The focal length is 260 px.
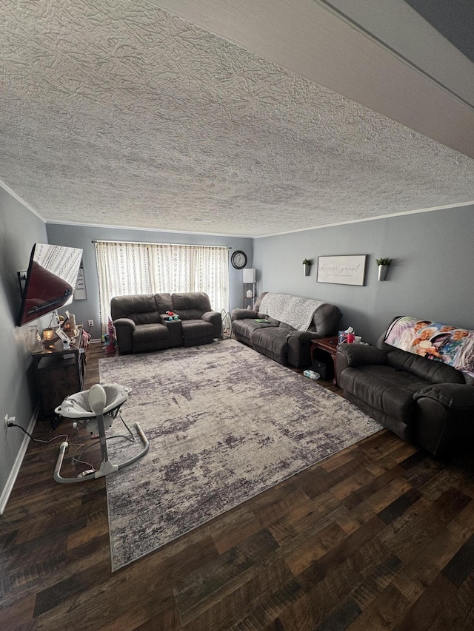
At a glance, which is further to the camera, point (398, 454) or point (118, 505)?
point (398, 454)

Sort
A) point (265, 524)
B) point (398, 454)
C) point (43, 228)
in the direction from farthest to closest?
point (43, 228) → point (398, 454) → point (265, 524)

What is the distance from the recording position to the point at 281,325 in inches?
201

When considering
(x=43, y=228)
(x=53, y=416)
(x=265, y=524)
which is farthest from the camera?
(x=43, y=228)

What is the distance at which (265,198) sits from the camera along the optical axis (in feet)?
9.05

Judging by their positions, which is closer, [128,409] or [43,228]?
[128,409]

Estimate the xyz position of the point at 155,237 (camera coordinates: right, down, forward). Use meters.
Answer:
(-1.72, -1.64, 5.40)

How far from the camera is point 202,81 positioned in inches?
39.4

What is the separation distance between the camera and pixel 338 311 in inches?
164

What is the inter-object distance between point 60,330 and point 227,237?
4166 mm

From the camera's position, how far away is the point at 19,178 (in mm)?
2188

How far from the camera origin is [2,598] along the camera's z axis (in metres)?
1.24

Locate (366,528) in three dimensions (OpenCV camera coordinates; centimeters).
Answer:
(80, 132, 159)

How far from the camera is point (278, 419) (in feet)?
8.85

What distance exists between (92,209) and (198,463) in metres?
3.39

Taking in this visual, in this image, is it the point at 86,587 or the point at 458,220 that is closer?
the point at 86,587

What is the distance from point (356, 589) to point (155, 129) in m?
2.60

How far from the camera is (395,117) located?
941mm

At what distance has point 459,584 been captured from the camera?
4.32 feet

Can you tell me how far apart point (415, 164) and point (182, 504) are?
111 inches

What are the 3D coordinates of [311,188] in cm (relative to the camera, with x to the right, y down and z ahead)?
(70, -119, 239)

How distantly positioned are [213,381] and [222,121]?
117 inches

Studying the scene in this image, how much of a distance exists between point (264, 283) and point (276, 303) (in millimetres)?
1065
